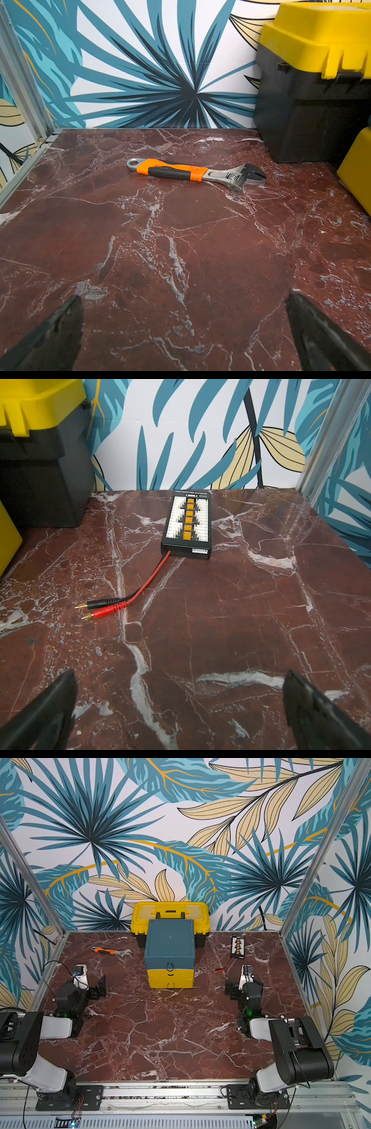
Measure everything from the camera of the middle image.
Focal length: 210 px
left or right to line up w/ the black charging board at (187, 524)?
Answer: right
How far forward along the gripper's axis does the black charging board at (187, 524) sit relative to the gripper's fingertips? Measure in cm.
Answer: 23.3 cm
